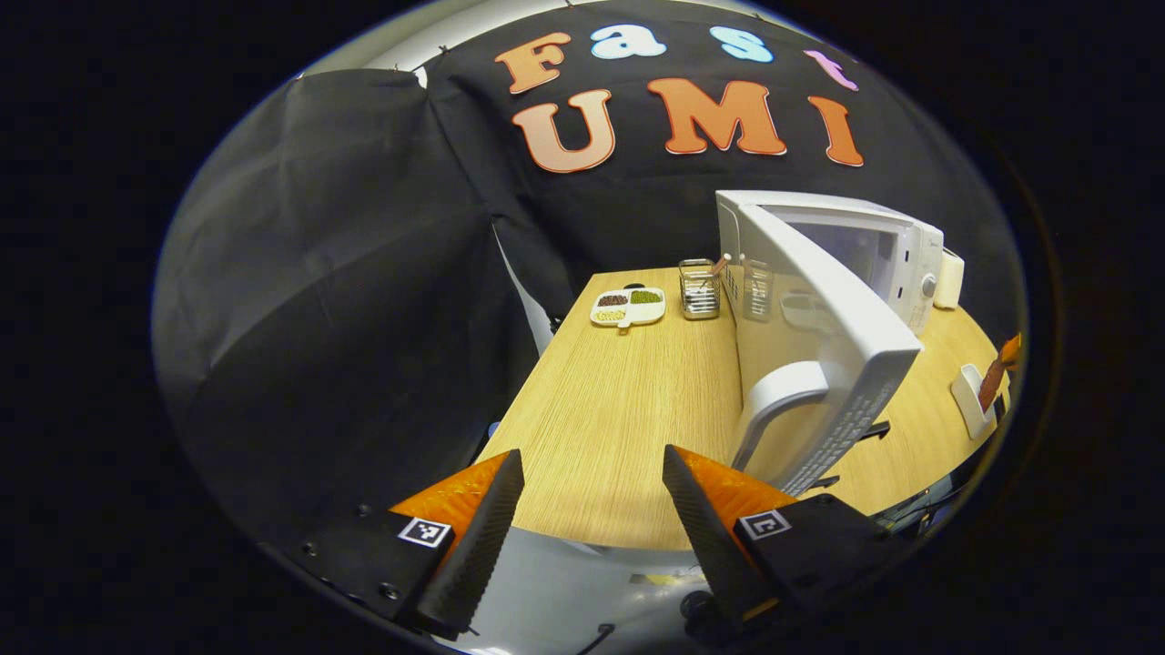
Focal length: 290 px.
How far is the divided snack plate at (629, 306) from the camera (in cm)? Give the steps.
Real size ≈ 17.7 cm
Edges: (590, 315), (666, 300)
Apparent size = √((666 − 590)² + (315 − 300)²) = 77 px
Depth = focal length × real size ÷ apparent size = 290 × 17.7 ÷ 77 = 66.7 cm
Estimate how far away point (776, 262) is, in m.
0.201
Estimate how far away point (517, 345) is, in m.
1.119
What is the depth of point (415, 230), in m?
0.634
